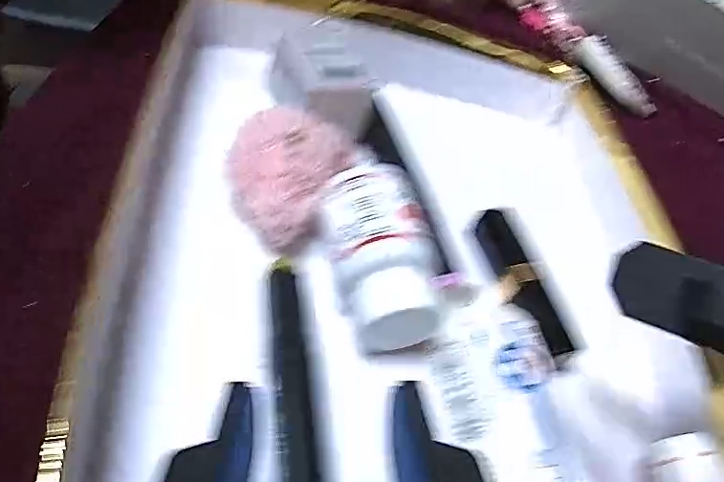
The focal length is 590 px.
- Trimming a strip off just one side edge, which side, left or right, would you crop to cut out the black lipstick but keep the white pill bottle at 377,257?
- Right.
- Rejecting the object shown lower in the frame, which of the pink fluffy ball or the white pill bottle at 377,257 would be chosen?
- The pink fluffy ball.
- Which side of the black lipstick, left or right, should a spoon go if it must sit between the black lipstick and the pink fluffy ball in the picture?
- Left.
